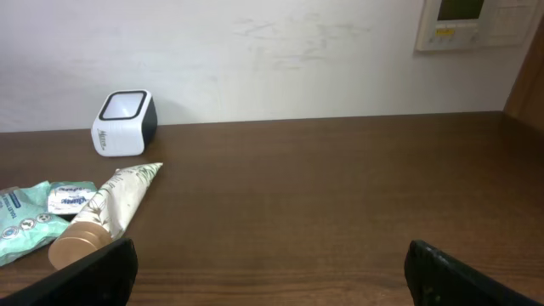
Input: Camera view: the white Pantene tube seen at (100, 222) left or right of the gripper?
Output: left
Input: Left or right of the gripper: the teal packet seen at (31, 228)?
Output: left
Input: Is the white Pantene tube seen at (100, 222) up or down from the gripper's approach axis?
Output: down
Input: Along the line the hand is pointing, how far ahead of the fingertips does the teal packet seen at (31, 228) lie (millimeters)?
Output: 163
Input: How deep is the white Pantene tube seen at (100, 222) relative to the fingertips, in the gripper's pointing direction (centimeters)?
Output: 17.0
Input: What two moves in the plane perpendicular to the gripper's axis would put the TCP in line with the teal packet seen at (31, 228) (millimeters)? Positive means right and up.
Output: (-261, -128)
